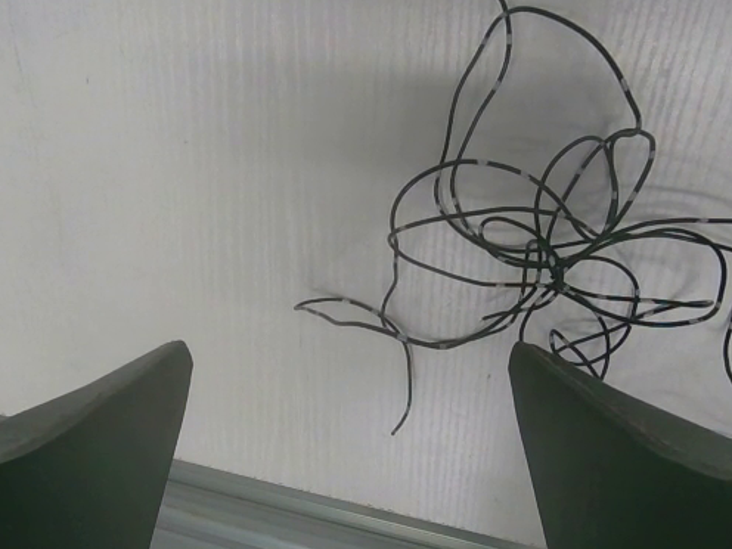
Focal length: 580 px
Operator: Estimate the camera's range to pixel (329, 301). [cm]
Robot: 24.2 cm
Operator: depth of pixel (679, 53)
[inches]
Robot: 7.0 in
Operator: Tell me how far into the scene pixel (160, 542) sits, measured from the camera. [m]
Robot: 0.334 m
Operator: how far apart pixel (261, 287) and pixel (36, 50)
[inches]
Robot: 5.3 in
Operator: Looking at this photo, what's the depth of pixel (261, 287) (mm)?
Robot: 248 mm
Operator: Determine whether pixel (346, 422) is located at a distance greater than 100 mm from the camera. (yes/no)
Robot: yes
